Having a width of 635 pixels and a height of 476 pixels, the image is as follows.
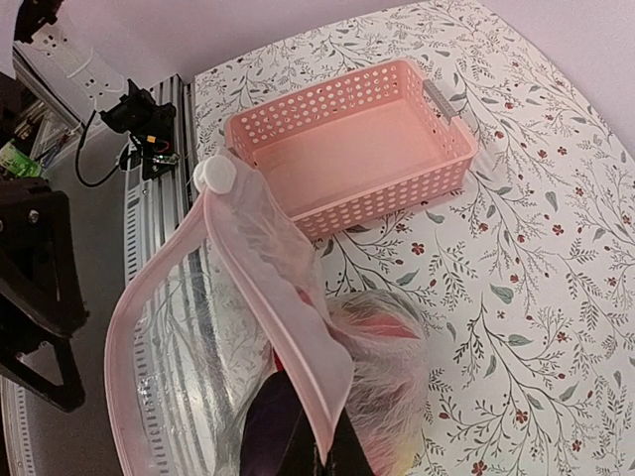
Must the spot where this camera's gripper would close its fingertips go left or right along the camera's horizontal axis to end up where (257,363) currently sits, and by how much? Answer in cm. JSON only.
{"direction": "left", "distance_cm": 7.7}

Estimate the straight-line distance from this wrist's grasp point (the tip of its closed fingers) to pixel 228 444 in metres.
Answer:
0.349

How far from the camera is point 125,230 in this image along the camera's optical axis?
1.739 feet

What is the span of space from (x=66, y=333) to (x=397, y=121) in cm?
50.0

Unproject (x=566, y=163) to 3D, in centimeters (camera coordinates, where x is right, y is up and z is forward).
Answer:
(37.3, 11.0, 40.9)

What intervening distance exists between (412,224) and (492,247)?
10.9 centimetres

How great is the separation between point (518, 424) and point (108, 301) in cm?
60.9

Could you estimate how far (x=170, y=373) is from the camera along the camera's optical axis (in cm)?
40.5

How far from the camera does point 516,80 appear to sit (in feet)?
1.610

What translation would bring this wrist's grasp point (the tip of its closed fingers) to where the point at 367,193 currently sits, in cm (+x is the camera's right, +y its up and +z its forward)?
(5.1, 9.7, 26.8)

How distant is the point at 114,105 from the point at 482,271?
0.599m

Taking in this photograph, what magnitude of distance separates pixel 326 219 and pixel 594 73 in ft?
1.781

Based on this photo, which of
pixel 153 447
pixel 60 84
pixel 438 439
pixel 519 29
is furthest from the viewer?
pixel 60 84

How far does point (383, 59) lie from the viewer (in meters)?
0.573

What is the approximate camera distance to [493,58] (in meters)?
0.524

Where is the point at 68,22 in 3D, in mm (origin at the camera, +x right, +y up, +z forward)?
(-343, 292, 309)

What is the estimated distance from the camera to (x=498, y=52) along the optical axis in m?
0.530

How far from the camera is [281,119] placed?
49.3 cm

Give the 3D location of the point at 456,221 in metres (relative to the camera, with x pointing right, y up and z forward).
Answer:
(0.178, 0.018, 0.413)

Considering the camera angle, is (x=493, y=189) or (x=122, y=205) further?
(x=122, y=205)

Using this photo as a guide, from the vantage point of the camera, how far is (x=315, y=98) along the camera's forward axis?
477mm

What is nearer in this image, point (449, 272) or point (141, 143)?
point (449, 272)

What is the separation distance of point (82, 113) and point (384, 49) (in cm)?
73.8

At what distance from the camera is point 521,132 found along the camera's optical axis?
446 millimetres

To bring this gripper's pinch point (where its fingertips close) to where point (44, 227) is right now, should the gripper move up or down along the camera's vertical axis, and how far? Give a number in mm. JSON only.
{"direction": "up", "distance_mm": 56}

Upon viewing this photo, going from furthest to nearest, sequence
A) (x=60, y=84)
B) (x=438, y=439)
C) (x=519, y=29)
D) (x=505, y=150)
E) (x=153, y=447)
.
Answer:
(x=60, y=84)
(x=519, y=29)
(x=505, y=150)
(x=153, y=447)
(x=438, y=439)
